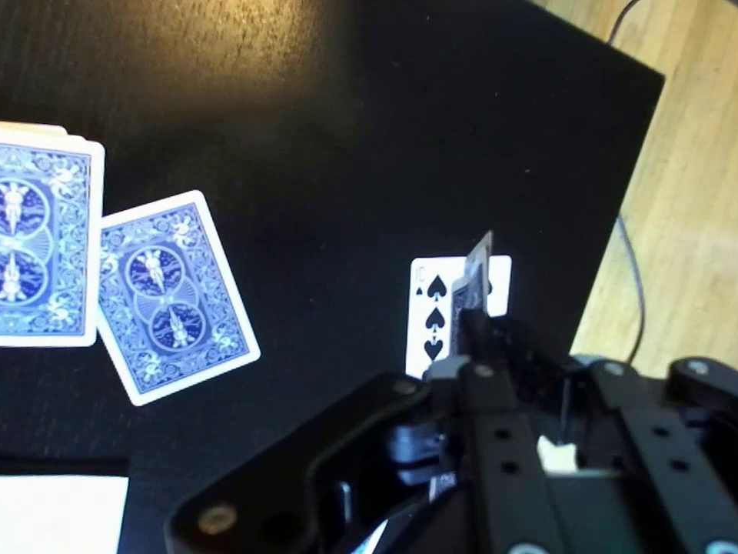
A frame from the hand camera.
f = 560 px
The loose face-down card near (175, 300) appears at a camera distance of 27 centimeters.
